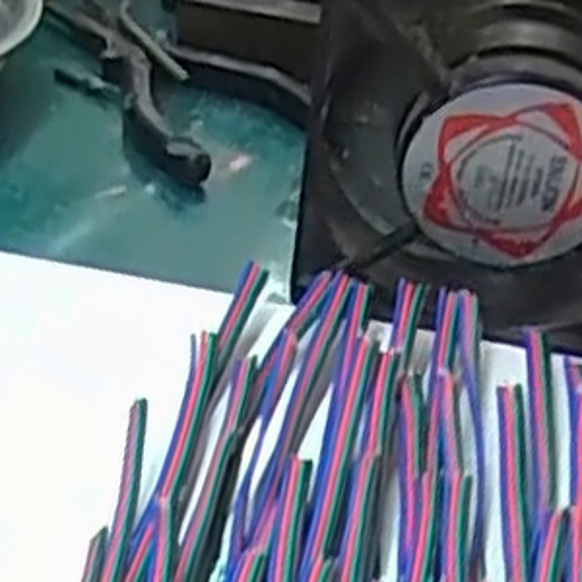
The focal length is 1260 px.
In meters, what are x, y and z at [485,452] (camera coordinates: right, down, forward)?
(0.046, 0.038, 0.301)

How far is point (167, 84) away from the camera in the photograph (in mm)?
497

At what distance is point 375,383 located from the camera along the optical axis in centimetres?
31.0

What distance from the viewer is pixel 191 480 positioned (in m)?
0.294

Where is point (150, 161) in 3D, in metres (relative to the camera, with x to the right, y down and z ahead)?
(-0.052, -0.048, 0.466)

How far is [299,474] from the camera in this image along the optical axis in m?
0.294

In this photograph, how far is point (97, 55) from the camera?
0.518 metres

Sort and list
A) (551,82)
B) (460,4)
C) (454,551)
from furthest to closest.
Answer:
(460,4)
(551,82)
(454,551)

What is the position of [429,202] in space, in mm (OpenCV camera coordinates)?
(41, -26, 382)

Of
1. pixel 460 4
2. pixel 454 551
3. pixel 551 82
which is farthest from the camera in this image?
pixel 460 4

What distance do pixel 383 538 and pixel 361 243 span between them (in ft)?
0.455

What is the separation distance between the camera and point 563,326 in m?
0.409

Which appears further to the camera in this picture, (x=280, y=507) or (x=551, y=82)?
(x=551, y=82)

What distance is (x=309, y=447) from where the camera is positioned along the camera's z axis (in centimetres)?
30.1

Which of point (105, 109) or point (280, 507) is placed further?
point (105, 109)

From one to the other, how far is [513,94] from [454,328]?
7.2cm

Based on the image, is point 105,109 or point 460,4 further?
point 105,109

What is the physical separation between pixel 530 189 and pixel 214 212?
4.96 inches

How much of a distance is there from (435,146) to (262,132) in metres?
0.139

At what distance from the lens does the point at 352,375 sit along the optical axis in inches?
12.28

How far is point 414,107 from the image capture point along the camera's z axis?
366 mm

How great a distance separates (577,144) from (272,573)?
0.163m

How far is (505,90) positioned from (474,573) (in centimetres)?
14.7
